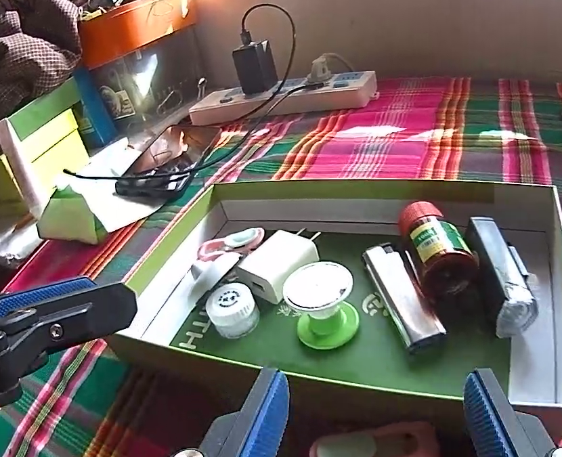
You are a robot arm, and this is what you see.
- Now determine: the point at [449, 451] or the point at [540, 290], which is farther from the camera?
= point at [540, 290]
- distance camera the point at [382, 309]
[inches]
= 8.4
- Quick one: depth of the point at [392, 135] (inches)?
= 15.3
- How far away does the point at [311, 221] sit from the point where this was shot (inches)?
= 11.7
